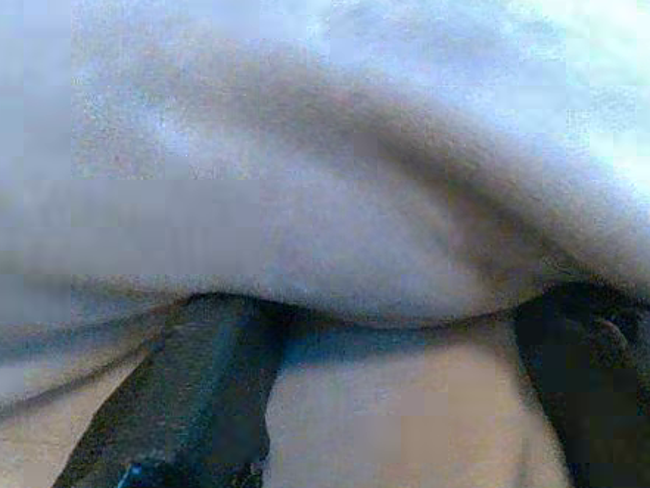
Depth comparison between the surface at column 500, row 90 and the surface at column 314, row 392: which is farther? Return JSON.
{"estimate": "surface at column 314, row 392"}

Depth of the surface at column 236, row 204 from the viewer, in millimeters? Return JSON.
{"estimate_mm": 73}

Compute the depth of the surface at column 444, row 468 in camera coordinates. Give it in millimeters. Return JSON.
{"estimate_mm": 83}

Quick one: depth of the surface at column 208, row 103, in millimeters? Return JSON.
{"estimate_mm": 70}

